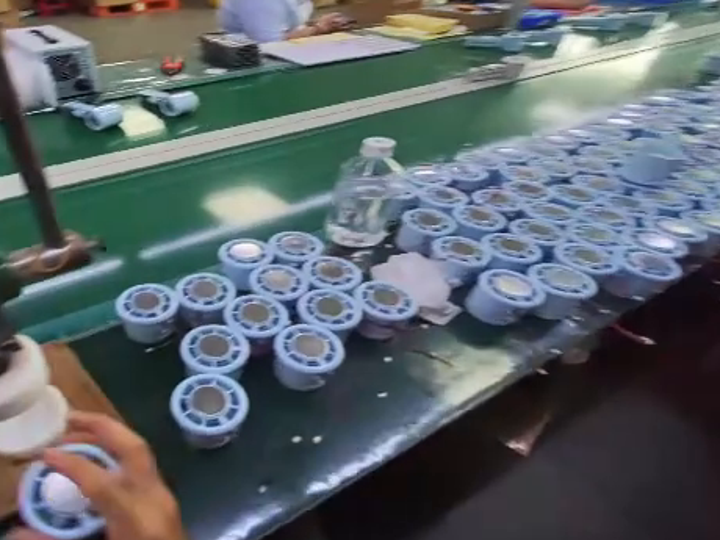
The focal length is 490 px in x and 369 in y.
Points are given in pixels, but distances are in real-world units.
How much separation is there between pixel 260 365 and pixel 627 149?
781mm

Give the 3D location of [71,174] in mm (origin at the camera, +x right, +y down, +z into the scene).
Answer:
(-472, -200, 719)

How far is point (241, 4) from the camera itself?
144.1cm

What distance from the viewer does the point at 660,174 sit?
0.883m

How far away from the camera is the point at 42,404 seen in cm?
36.0

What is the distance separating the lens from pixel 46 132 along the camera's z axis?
2.802 feet

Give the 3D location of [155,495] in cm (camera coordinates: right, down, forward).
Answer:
(-11.6, 16.8, 29.7)

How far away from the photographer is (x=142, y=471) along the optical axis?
29.9 cm

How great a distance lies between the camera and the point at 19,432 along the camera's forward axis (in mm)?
347

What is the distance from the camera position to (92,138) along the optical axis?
2.965 feet

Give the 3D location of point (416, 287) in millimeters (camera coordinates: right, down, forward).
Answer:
(55, 22, 604)

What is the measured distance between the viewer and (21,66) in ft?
2.409

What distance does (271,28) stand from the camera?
1.412m
